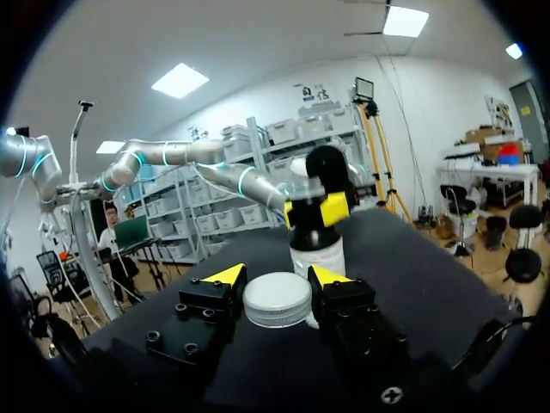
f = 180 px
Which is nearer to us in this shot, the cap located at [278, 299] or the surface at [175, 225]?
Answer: The cap located at [278, 299] is nearer.
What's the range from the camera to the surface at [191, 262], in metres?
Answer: Somewhere near 2.486 metres.
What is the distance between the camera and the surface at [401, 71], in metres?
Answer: Approximately 1.675 metres.
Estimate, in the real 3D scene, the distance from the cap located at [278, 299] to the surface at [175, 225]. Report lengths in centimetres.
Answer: About 291.7 centimetres, straight-line.
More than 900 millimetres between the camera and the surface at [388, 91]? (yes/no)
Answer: Yes
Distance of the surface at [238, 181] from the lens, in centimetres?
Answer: Roughly 56.9 centimetres from the viewpoint.
